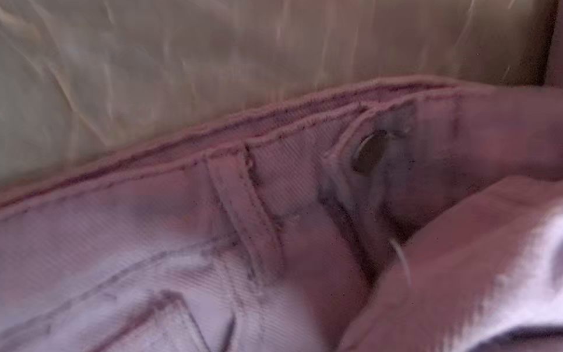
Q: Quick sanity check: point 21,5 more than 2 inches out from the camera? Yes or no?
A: Yes.
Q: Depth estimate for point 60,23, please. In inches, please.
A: Around 5.2 inches.
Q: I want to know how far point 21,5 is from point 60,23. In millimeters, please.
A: Around 9 millimeters.
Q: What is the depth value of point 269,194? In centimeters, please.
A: Around 16.4 centimeters.
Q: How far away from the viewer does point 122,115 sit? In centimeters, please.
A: Around 14.2 centimeters.
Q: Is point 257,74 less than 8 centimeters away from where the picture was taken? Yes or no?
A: No.
